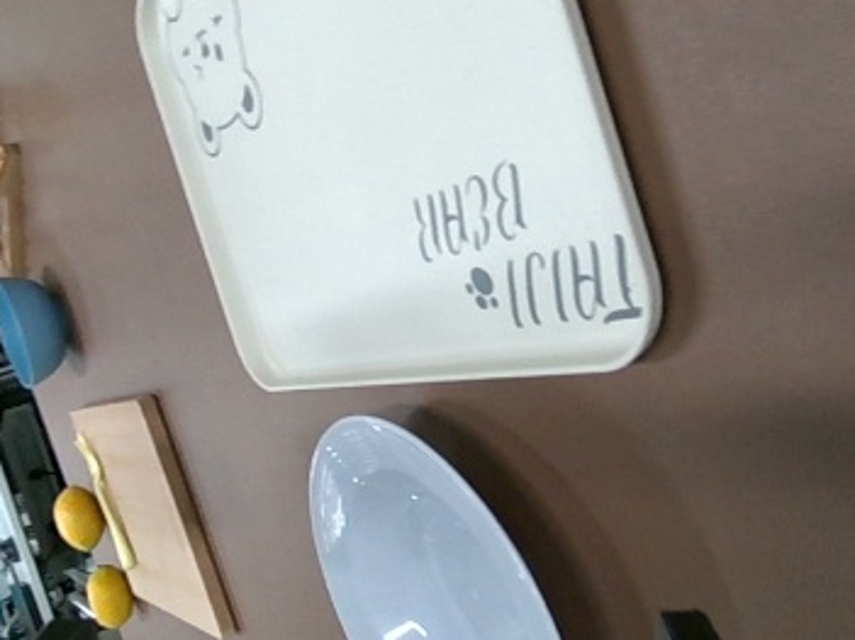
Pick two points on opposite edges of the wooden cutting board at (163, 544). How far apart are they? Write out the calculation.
Physical size ≈ 23.5 cm
Edges: (113, 403), (191, 623)
Size in pixels = sqrt((191 - 113)^2 + (623 - 403)^2) = 233 px
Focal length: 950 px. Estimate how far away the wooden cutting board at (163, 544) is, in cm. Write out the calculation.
Distance = focal length * physical size / size in pixels = 950 * 23.5 / 233 = 95.8 cm
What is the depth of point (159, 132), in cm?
67.3
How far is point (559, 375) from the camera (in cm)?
38.8
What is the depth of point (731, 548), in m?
0.337
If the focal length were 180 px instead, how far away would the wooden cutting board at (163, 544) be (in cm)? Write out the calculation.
Distance = focal length * physical size / size in pixels = 180 * 23.5 / 233 = 18.2 cm
